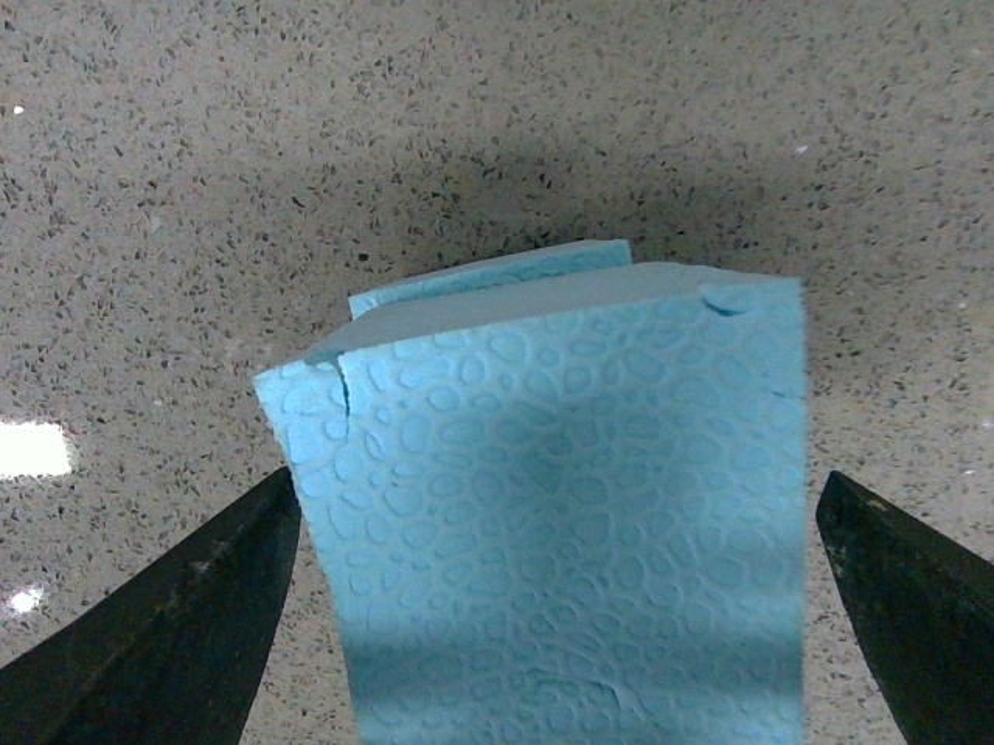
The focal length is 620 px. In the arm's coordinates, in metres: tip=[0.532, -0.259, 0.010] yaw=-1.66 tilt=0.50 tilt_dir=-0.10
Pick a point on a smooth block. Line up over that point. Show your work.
Smooth block: pixel (547, 469)
Spot straight below the gripper: (558, 493)
Gap right in the picture ≈ -0.006 m
Gap up in the picture ≈ 0.010 m
Picture right, in the arm's axes = (cos(yaw), sin(yaw)) = (cos(-1.66), sin(-1.66)) = (-0.089, -0.996)
Picture up, in the arm's axes = (-sin(yaw), cos(yaw)) = (0.996, -0.089)
Move = gap right · picture right + gap up · picture up = -0.006 · (-0.089, -0.996) + 0.010 · (0.996, -0.089) = (0.010, 0.005) m
Target = tip + move = (0.532, -0.259) + (0.010, 0.005) = (0.542, -0.254) m
Length of the move = √(0.010² + 0.005²) = 0.011 m
Lined up to begin with (within 0.02 m)? 0.011 < 0.02, so yes
